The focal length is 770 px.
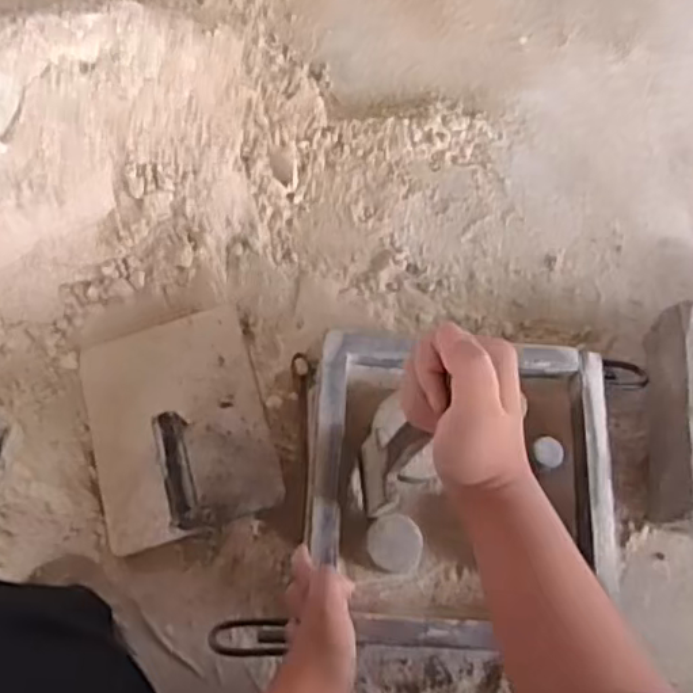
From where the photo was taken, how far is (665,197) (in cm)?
84.4

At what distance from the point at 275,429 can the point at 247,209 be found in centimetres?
23.8

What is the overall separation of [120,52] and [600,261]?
53.9 cm

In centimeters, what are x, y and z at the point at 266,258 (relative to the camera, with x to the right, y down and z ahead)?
(-8.3, -9.3, 78.0)

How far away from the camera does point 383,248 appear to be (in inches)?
31.84

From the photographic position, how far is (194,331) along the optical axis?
766 millimetres

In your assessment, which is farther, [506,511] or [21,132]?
[21,132]

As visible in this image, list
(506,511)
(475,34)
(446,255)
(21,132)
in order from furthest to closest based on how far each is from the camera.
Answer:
1. (475,34)
2. (446,255)
3. (21,132)
4. (506,511)

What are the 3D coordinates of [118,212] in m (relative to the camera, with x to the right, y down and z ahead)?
(-0.233, -0.139, 0.768)

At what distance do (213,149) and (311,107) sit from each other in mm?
134

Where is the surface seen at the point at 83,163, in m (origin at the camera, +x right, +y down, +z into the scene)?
(-0.261, -0.182, 0.739)

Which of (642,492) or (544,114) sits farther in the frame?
(544,114)

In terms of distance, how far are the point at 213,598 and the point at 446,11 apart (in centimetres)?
72.6

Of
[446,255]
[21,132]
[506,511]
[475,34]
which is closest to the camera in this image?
[506,511]

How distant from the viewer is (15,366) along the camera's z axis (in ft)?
2.407

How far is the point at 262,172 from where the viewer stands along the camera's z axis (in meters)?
0.809

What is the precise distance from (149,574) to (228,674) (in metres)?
0.110

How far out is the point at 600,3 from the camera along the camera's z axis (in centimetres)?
91.1

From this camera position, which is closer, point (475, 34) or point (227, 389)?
point (227, 389)

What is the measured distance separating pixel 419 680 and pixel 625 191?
0.544 m

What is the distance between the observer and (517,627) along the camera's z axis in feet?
1.280

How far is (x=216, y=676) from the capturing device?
68.7 cm

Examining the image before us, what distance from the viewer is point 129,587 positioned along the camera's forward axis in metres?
0.699
